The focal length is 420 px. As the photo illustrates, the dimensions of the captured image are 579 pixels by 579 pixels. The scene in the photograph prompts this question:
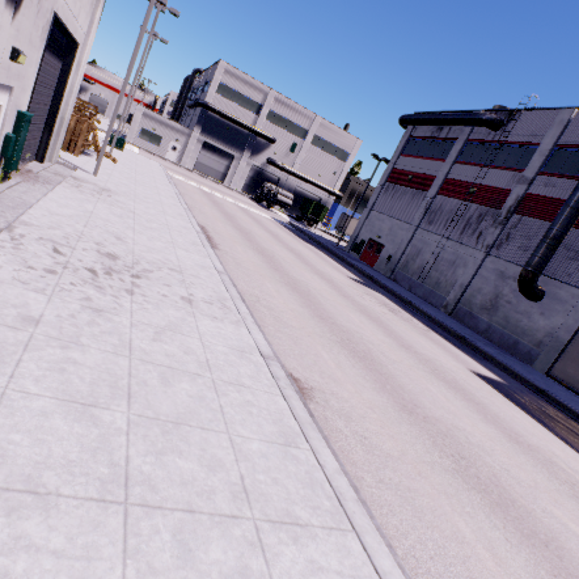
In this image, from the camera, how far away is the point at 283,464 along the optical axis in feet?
16.6

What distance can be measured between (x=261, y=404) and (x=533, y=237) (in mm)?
26780

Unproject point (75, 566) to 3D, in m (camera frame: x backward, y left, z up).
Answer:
(-2.78, 1.51, -1.95)

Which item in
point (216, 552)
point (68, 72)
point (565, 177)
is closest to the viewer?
point (216, 552)

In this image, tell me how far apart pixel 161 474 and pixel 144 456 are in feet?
0.89

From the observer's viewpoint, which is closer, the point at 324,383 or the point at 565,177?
the point at 324,383

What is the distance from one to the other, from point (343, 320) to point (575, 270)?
16.9 m

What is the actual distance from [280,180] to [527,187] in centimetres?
4246

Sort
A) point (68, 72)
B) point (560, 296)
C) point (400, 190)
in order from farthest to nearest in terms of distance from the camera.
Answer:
point (400, 190) → point (560, 296) → point (68, 72)

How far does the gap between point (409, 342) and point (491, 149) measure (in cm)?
2228

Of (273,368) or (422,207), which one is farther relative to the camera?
(422,207)

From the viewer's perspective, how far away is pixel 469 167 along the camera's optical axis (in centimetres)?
3416

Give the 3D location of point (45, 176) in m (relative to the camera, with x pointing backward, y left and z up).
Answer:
(-14.24, 8.65, 3.99)

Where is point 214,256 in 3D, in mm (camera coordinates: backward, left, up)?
(-13886, 2564, 1101)

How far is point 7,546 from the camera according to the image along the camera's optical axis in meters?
2.67

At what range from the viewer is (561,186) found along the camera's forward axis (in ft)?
88.9

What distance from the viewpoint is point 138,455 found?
403cm

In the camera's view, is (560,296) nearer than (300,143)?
Yes

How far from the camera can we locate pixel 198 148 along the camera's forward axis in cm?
6063

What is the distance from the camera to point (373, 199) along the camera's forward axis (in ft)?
144

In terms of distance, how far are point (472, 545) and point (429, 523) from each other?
2.12ft

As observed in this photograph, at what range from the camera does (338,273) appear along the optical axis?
2720 centimetres

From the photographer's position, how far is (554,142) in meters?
28.3
